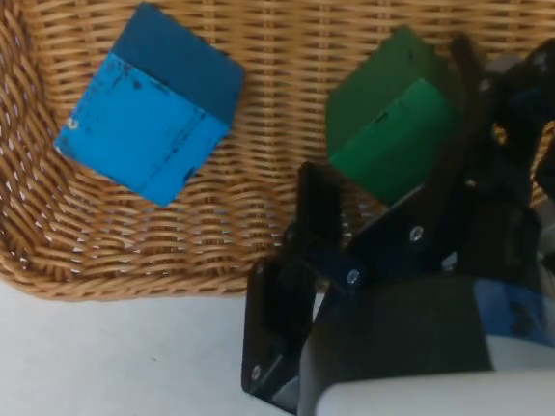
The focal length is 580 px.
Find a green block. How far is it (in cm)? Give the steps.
Position in the image: (386, 131)
Opposite edges: (344, 175), (444, 61)
Size in pixels = √((444 − 344)² + (175 − 61)²) = 152 px
Physical size ≈ 6.2 cm
Distance from the camera = focal length × physical size / size in pixels = 580 × 6.2 / 152 = 23.7 cm
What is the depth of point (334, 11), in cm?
24.7
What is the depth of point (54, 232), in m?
0.281
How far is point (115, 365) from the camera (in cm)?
42.4
